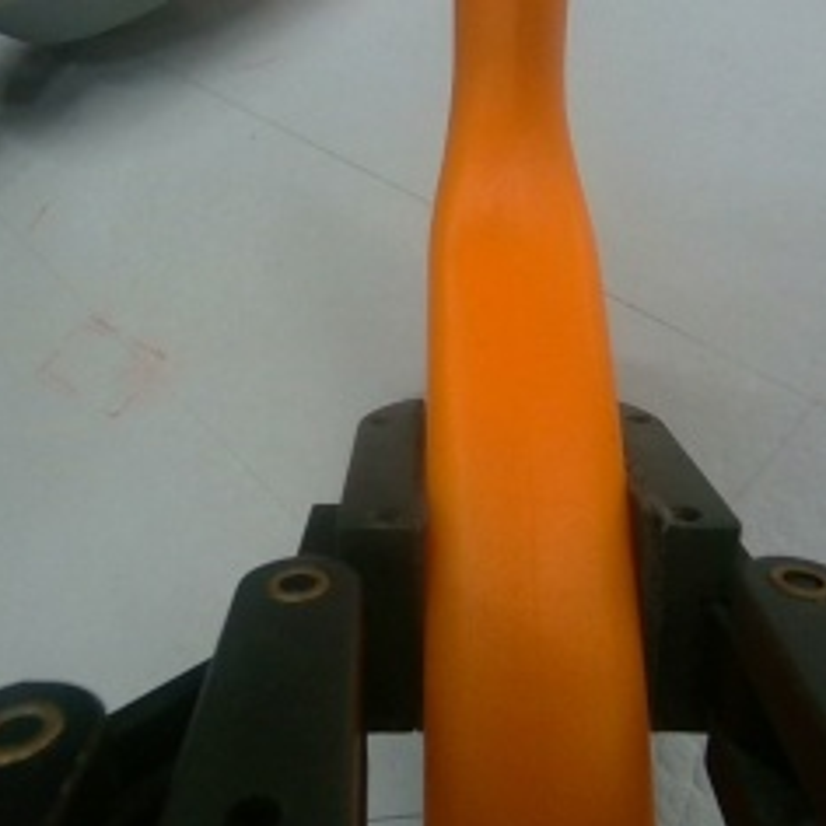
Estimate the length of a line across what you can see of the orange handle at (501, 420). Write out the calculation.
Real size: about 2.2 cm
Endpoints: (429, 423), (618, 417)
Size in the image = sqrt((618 - 429)^2 + (423 - 417)^2) = 189 px
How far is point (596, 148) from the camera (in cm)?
21.7
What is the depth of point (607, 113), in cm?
22.4
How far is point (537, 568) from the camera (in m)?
0.079
